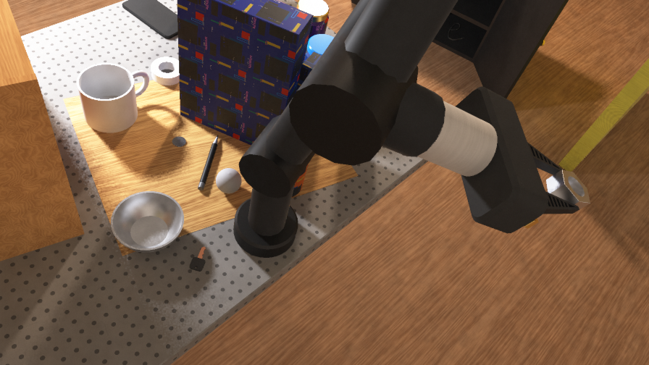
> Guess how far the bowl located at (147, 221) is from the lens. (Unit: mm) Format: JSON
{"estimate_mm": 860}
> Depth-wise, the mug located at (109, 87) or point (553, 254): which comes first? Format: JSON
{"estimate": "mug located at (109, 87)"}
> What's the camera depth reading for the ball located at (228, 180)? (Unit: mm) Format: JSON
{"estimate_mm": 894}
